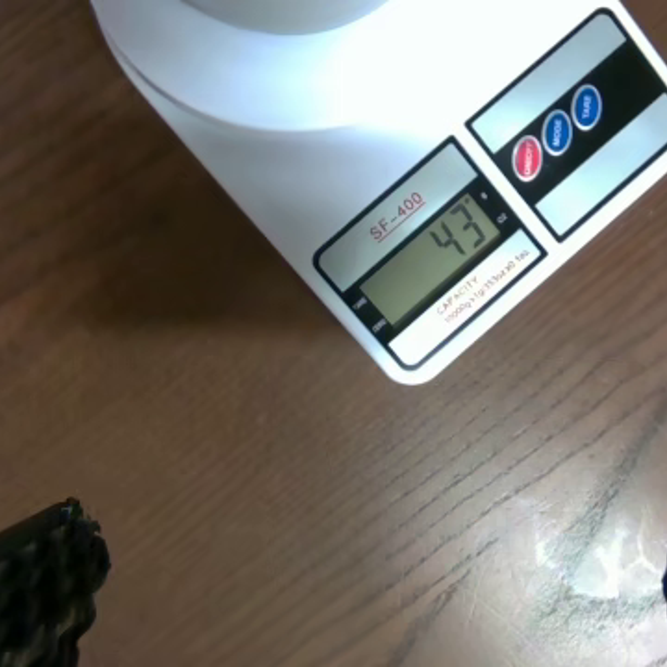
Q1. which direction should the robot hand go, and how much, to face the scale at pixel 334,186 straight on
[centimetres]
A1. Roughly 1.9 cm left and 2.6 cm up.

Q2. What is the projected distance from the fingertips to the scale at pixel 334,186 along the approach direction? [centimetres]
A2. That'd be 14.2 cm.

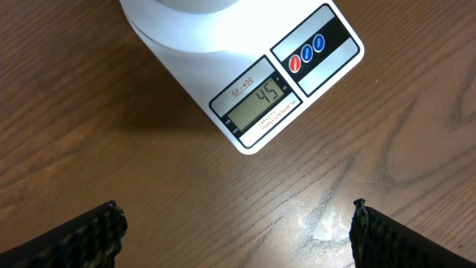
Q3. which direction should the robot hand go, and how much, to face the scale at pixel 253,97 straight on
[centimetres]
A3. Roughly 1.2 cm right and 0.6 cm up.

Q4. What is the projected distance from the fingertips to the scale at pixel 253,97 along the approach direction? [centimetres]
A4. That'd be 13.7 cm.

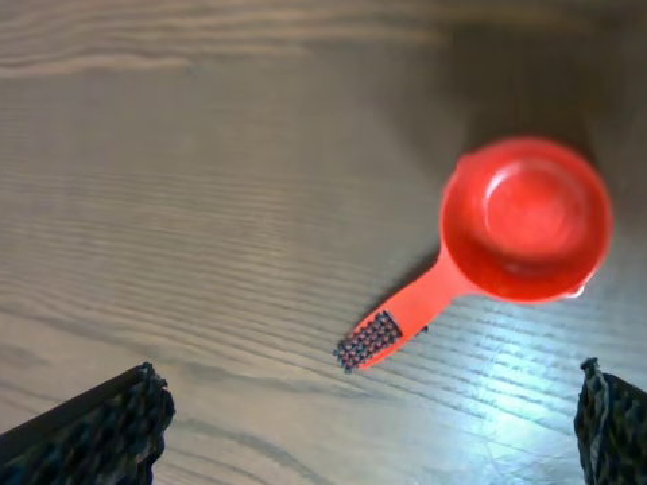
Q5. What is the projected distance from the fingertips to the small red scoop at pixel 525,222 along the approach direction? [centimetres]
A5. That'd be 10.2 cm.

